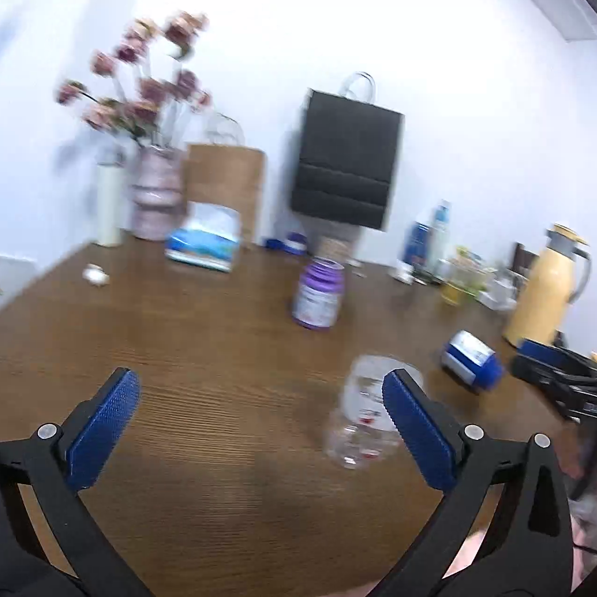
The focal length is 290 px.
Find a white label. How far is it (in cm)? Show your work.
Pixel: (315, 308)
Edge pixels: (296, 302), (337, 312)
Size in the image = sqrt((337 - 296)^2 + (312 - 302)^2) = 42 px
True size: about 6.3 cm
Depth = focal length * true size / size in the image = 290 * 6.3 / 42 = 43.5 cm
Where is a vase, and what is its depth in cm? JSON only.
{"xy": [156, 167], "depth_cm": 59.9}
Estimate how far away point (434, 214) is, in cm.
80.1
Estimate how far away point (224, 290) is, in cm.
49.6
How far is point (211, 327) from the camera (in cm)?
38.6
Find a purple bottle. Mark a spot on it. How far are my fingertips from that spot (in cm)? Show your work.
Where the fingertips would meet: pixel (259, 361), depth: about 13.1 cm
Purple bottle: pixel (320, 285), depth: about 39.6 cm
Ahead = object depth - fingertip depth = 39.6 - 13.1 = 26.5 cm
Right of the fingertips: about 8.5 cm
Down from the fingertips: about -3.6 cm
Distance = sqrt(ahead^2 + right^2 + down^2) = sqrt(26.5^2 + 8.5^2 + (-3.6)^2) = 28.1 cm
